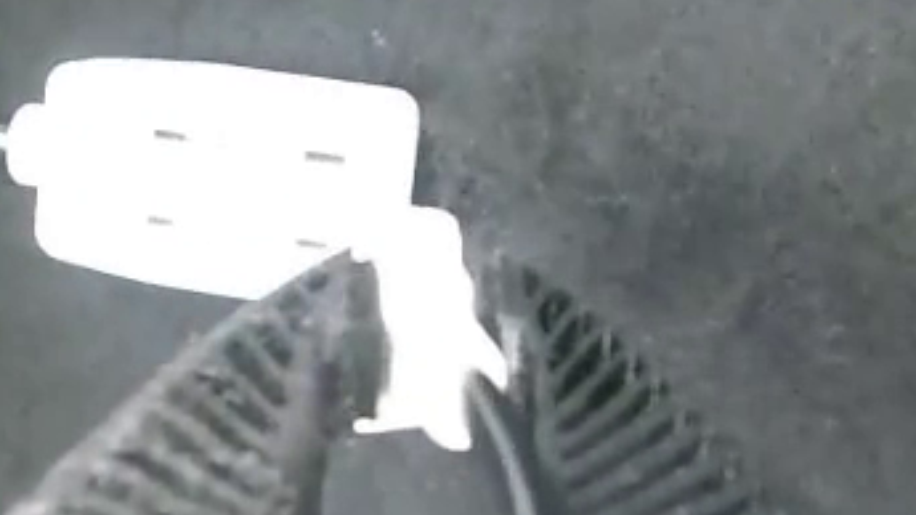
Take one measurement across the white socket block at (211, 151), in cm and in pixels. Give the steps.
Real span ≈ 3.0 cm
Endpoints: (192, 288), (224, 65)
Span in the image = sqrt((224 - 192)^2 + (288 - 65)^2) = 225 px
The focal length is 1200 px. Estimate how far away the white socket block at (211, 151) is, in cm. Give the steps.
Depth = focal length * real span / span in the image = 1200 * 3.0 / 225 = 16.0 cm
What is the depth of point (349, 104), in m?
0.158
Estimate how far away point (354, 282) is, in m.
0.125
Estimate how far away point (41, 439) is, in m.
0.183
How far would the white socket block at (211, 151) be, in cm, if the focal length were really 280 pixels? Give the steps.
Depth = focal length * real span / span in the image = 280 * 3.0 / 225 = 3.7 cm
